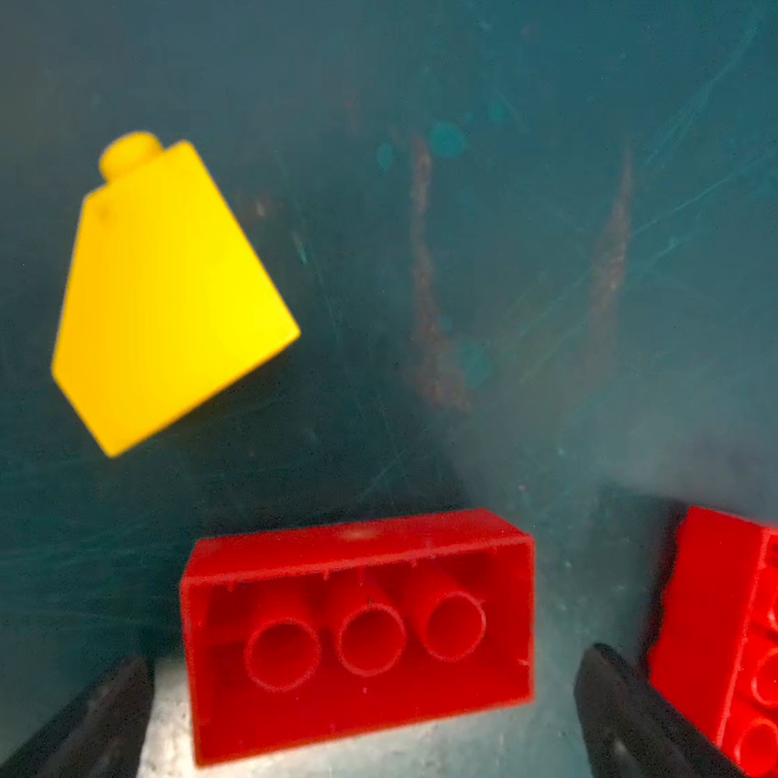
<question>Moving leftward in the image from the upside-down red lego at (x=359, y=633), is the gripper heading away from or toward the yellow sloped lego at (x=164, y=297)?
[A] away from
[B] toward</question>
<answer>B</answer>
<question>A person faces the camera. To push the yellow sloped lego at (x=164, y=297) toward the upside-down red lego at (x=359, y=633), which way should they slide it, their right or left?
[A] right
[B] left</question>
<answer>B</answer>
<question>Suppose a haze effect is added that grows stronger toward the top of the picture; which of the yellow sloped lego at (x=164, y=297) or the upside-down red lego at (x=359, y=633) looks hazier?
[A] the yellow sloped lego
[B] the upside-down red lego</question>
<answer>A</answer>
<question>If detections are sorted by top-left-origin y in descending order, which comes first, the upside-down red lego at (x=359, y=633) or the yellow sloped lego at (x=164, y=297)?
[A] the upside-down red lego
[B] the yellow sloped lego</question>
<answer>A</answer>
